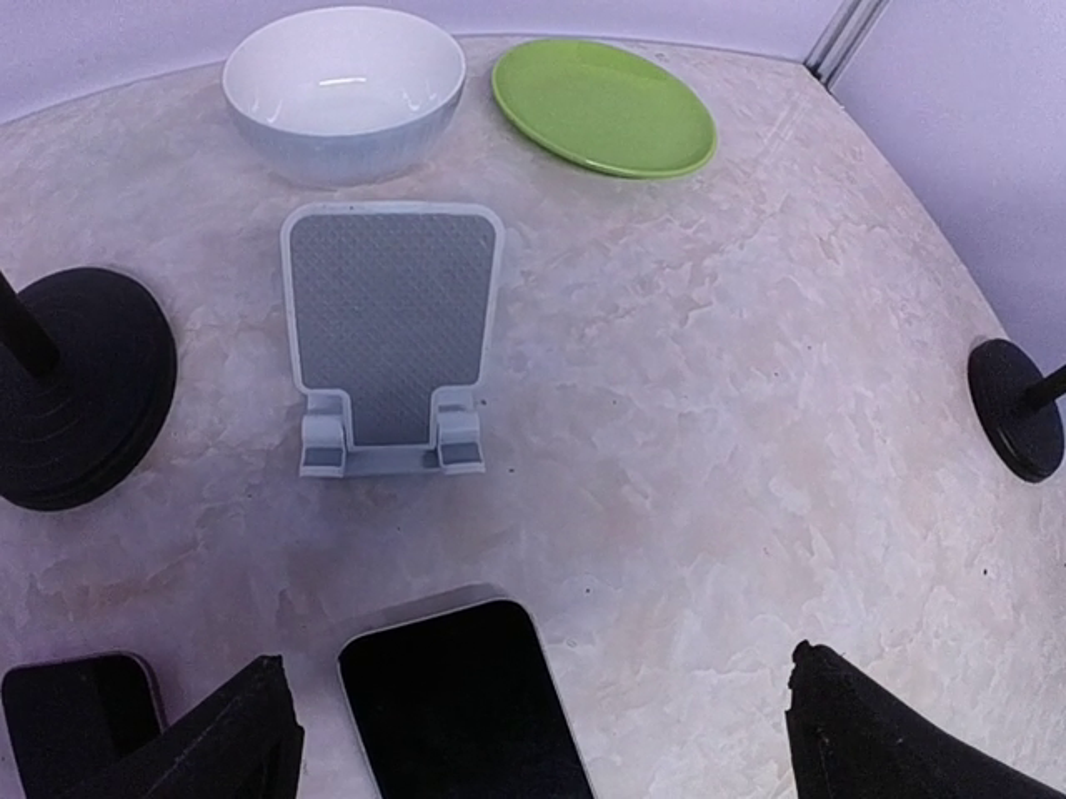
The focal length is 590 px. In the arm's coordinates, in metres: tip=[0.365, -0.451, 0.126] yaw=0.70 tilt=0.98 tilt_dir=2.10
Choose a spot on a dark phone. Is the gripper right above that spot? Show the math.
Dark phone: at (453, 699)
Spot straight below the gripper: (468, 693)
Gap right in the image ≈ -0.005 m
Gap up in the image ≈ -0.003 m
Image right, in the arm's axes = (cos(yaw), sin(yaw)) = (cos(0.70), sin(0.70)) = (0.765, 0.644)
Image up, in the arm's axes = (-sin(yaw), cos(yaw)) = (-0.644, 0.765)
Move = gap right * image right + gap up * image up = -0.005 * (0.765, 0.644) + (-0.003) * (-0.644, 0.765) = (-0.002, -0.006) m
Target = tip + move = (0.365, -0.451) + (-0.002, -0.006) = (0.363, -0.457) m
Length of the move = sqrt((-0.002)^2 + (-0.006)^2) = 0.006 m
Lined up (within 0.02 m)? 0.006 < 0.02, so yes
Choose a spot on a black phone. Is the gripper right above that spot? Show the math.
Black phone: at (84, 714)
Spot straight below the gripper: (468, 693)
Gap right in the image ≈ -0.140 m
Gap up in the image ≈ -0.026 m
Image right, in the arm's axes = (cos(yaw), sin(yaw)) = (cos(0.70), sin(0.70)) = (0.765, 0.644)
Image up, in the arm's axes = (-sin(yaw), cos(yaw)) = (-0.644, 0.765)
Move = gap right * image right + gap up * image up = -0.140 * (0.765, 0.644) + (-0.026) * (-0.644, 0.765) = (-0.090, -0.110) m
Target = tip + move = (0.365, -0.451) + (-0.090, -0.110) = (0.275, -0.561) m
Length of the move = sqrt((-0.090)^2 + (-0.110)^2) = 0.142 m
Lined up (within 0.02 m)? 0.142 >= 0.02, so no
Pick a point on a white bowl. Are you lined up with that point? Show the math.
White bowl: at (342, 95)
Spot straight below the gripper: (468, 693)
Gap right in the image ≈ -0.085 m
Gap up in the image ≈ 0.277 m
Image right, in the arm's axes = (cos(yaw), sin(yaw)) = (cos(0.70), sin(0.70)) = (0.765, 0.644)
Image up, in the arm's axes = (-sin(yaw), cos(yaw)) = (-0.644, 0.765)
Move = gap right * image right + gap up * image up = -0.085 * (0.765, 0.644) + 0.277 * (-0.644, 0.765) = (-0.243, 0.157) m
Target = tip + move = (0.365, -0.451) + (-0.243, 0.157) = (0.122, -0.294) m
Length of the move = sqrt((-0.243)^2 + 0.157^2) = 0.289 m
Lined up (within 0.02 m)? 0.289 >= 0.02, so no
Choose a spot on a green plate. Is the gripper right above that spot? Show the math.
Green plate: at (590, 100)
Spot straight below the gripper: (468, 693)
Gap right in the image ≈ 0.064 m
Gap up in the image ≈ 0.341 m
Image right, in the arm's axes = (cos(yaw), sin(yaw)) = (cos(0.70), sin(0.70)) = (0.765, 0.644)
Image up, in the arm's axes = (-sin(yaw), cos(yaw)) = (-0.644, 0.765)
Move = gap right * image right + gap up * image up = 0.064 * (0.765, 0.644) + 0.341 * (-0.644, 0.765) = (-0.171, 0.302) m
Target = tip + move = (0.365, -0.451) + (-0.171, 0.302) = (0.194, -0.149) m
Length of the move = sqrt((-0.171)^2 + 0.302^2) = 0.347 m
Lined up (within 0.02 m)? 0.347 >= 0.02, so no
